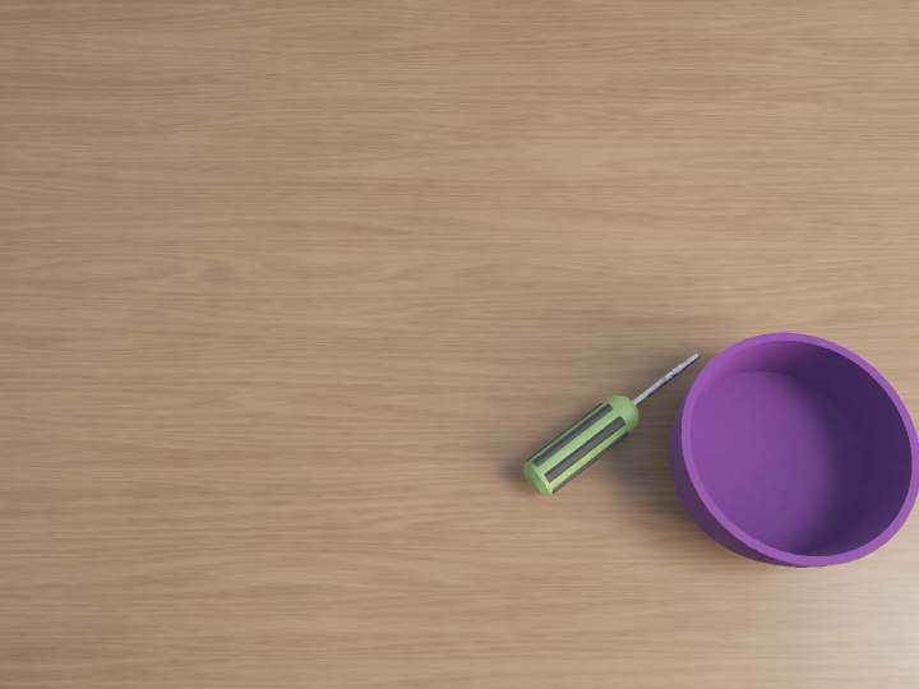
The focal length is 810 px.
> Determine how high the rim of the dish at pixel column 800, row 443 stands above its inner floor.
About 1.4 inches
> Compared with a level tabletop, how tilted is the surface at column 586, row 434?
About 8 degrees
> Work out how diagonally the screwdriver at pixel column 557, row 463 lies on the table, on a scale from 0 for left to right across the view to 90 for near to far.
About 37 degrees
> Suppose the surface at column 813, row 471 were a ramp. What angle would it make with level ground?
About 0 degrees
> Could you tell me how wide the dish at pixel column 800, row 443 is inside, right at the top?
About 3.7 inches
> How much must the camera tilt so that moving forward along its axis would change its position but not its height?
About 70 degrees
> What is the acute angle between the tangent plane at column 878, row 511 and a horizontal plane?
About 84 degrees
